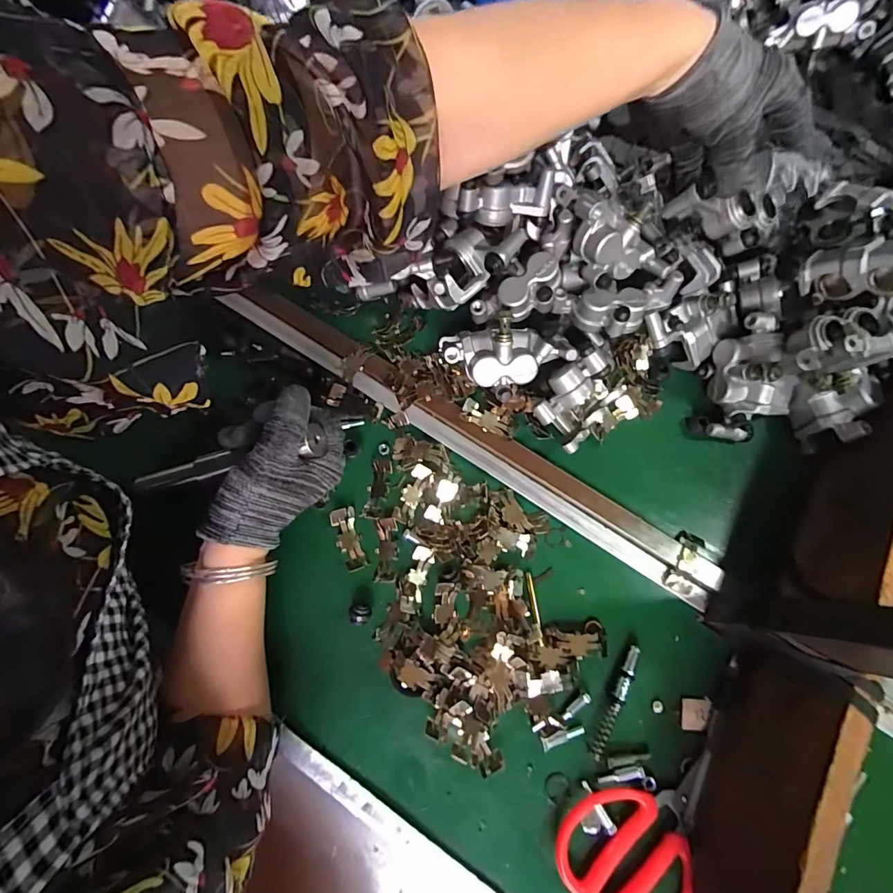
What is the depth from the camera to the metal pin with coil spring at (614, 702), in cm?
34.2
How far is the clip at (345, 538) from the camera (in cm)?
37.5
